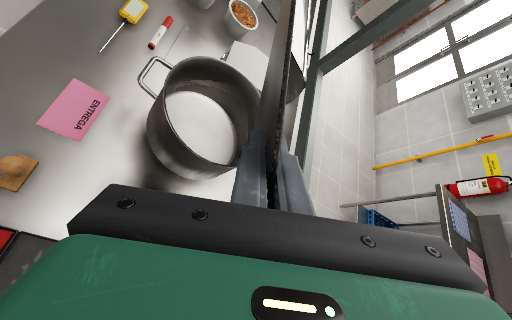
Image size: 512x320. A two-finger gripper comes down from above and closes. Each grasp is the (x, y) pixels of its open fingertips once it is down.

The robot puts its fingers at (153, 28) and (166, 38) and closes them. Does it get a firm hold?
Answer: Yes

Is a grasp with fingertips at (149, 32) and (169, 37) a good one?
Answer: Yes

